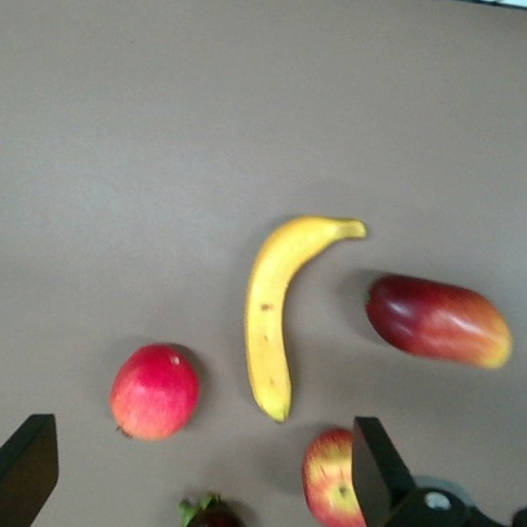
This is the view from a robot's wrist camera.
the spot where the apple at (330,499) is: what camera-relative move (left/right, up/down, forward/back) gets the plain red round fruit at (156,392) there? Give it in mm. 142 millimetres to the right, then 81 millimetres down, then 16 millimetres back.
Looking from the apple at (330,499) in the image, is the banana at (307,235) up or down? Up.
The plain red round fruit at (156,392) is fixed in place; which horizontal direction should the banana at (307,235) be shifted to reach it? Left.
Does the plain red round fruit at (156,392) span less than 170 millimetres in width? True or false? True.
